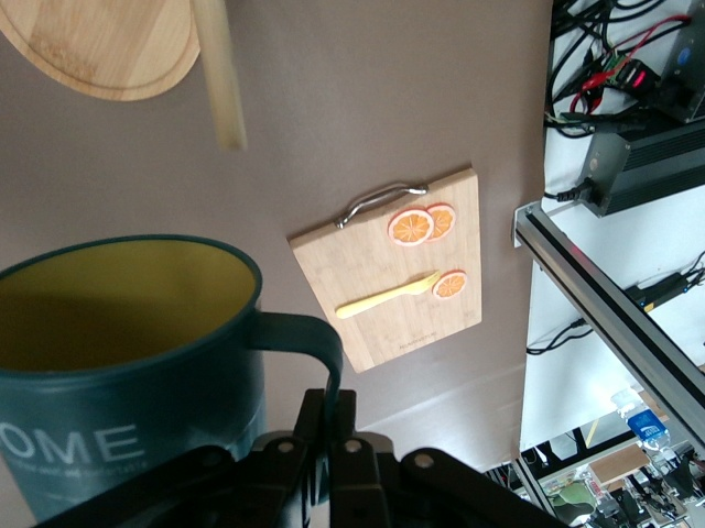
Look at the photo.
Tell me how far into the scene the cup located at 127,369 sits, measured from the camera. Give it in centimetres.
9.7

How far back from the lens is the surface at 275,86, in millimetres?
381

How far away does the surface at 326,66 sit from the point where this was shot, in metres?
0.383

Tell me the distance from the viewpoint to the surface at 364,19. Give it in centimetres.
36.4

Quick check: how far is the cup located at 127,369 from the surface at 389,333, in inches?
23.8

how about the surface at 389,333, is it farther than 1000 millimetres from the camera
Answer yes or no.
no

